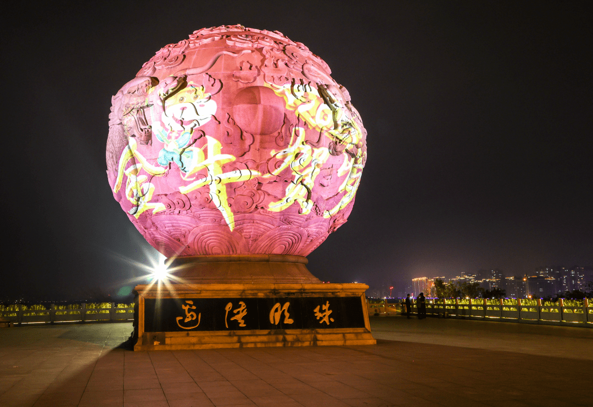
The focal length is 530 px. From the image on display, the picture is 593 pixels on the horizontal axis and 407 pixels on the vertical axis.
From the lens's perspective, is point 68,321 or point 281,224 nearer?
point 281,224

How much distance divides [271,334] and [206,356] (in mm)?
1757

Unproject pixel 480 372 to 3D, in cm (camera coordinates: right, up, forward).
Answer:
(224, -206, 646)

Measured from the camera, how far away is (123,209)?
12156 millimetres

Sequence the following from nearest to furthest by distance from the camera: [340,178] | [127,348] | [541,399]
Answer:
[541,399], [127,348], [340,178]

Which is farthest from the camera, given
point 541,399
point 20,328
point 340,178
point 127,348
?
point 20,328

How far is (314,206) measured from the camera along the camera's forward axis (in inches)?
446

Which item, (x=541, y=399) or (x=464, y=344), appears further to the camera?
(x=464, y=344)

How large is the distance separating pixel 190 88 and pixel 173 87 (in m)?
0.38

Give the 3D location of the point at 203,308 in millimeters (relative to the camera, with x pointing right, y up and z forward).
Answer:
(-1696, -1922, 9734)

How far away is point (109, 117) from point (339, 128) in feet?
16.9

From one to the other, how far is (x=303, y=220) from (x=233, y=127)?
2442 mm

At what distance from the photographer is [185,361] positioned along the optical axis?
7680mm

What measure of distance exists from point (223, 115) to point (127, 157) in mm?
2377

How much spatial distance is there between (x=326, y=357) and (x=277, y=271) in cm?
340

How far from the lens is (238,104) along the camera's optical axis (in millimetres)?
10578

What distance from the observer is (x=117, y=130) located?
37.3 ft

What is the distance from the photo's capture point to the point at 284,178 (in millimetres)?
10711

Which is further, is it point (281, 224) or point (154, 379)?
point (281, 224)

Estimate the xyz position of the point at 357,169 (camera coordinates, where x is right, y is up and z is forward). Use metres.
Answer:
(1.40, 0.79, 12.27)

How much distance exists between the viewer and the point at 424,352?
335 inches

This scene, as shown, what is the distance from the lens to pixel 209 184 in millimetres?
10469

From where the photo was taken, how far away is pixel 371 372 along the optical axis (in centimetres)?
652
